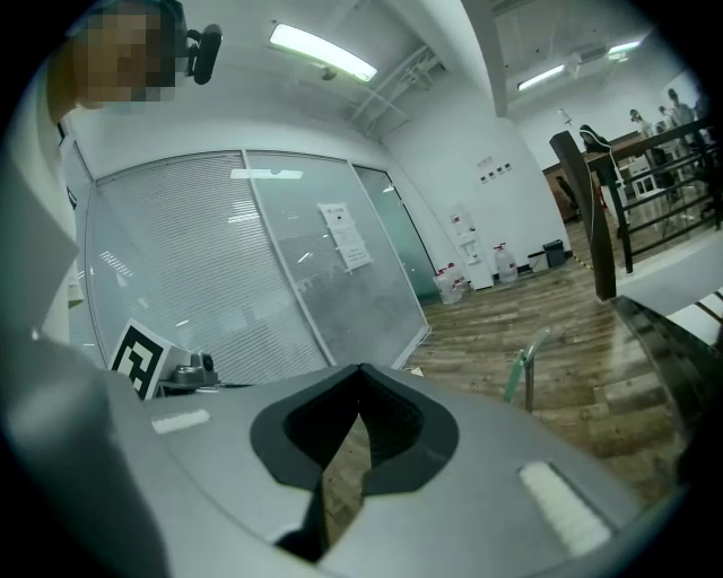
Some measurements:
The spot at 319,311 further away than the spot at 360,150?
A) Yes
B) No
B
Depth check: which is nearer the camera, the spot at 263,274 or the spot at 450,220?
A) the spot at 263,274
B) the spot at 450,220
A
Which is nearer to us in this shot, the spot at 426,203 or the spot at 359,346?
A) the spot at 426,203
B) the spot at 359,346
B
